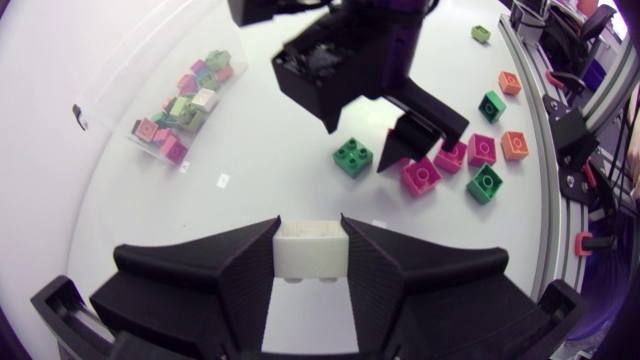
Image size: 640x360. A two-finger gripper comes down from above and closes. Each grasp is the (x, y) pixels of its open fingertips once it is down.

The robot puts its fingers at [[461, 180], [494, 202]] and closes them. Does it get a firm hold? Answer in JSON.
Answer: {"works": true}

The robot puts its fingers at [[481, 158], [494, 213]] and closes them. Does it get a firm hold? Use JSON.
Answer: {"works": false, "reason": "blocked"}

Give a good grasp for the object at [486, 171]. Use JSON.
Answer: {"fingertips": [[467, 210], [501, 174]]}

